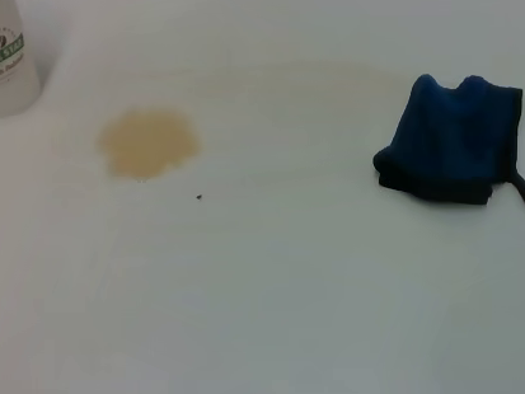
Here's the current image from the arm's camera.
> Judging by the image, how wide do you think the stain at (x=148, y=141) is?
0.073 metres.
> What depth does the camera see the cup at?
0.612 metres.
